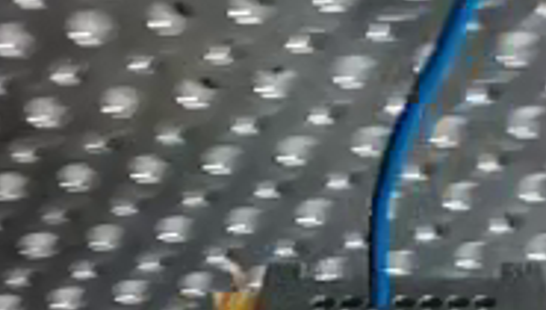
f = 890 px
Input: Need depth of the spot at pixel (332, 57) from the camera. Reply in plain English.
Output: Along the camera's viewing axis, the spot at pixel (332, 57) is 217 mm out.
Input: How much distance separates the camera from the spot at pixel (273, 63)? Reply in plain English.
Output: The z-distance from the camera to the spot at pixel (273, 63) is 220 mm.
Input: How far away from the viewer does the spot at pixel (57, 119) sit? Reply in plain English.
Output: The camera depth at the spot at pixel (57, 119) is 239 mm.
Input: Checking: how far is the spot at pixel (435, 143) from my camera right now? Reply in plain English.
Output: The distance from the camera to the spot at pixel (435, 143) is 224 mm.
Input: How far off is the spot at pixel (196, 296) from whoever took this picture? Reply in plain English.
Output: The range from the camera to the spot at pixel (196, 296) is 264 mm.
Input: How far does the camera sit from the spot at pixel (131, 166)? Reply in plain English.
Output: The range from the camera to the spot at pixel (131, 166) is 243 mm.
